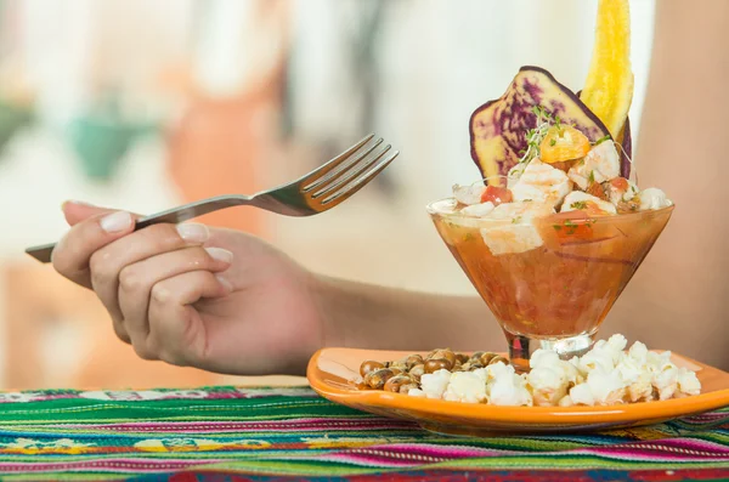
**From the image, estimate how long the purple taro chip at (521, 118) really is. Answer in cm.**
It comes to about 7.3 cm.

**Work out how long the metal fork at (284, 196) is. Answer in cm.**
Around 17.6 cm, longest side.

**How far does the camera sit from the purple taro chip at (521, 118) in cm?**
About 65.1 cm from the camera.

